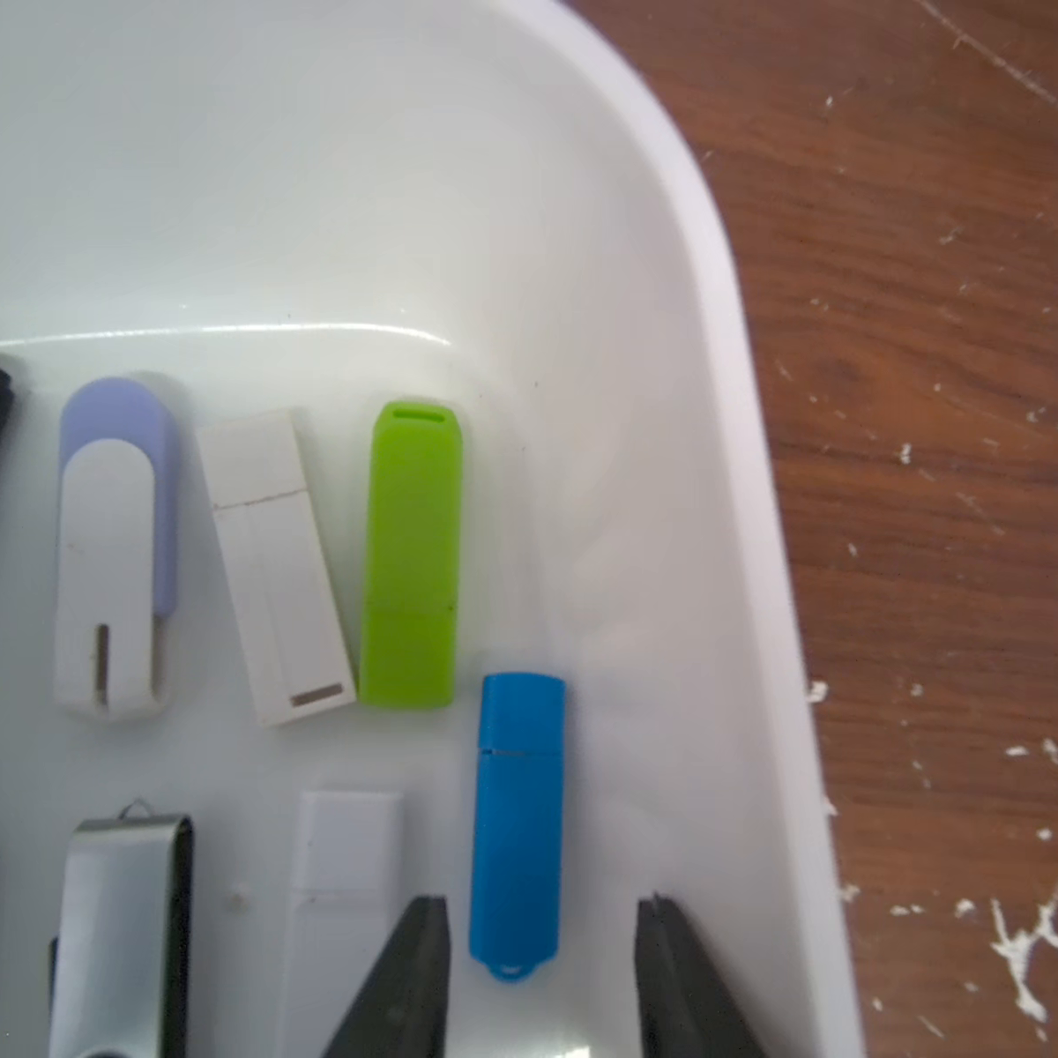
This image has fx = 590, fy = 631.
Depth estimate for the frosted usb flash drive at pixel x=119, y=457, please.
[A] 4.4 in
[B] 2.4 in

A

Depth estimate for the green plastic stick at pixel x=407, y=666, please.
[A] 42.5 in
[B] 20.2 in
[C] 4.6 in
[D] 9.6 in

C

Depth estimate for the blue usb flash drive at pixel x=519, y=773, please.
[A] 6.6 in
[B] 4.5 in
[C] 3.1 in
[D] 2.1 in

B

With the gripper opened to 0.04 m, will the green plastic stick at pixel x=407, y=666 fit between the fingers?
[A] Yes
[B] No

A

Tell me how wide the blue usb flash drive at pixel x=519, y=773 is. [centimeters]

1.6 cm

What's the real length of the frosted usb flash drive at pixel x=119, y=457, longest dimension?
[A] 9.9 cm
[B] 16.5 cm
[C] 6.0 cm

C

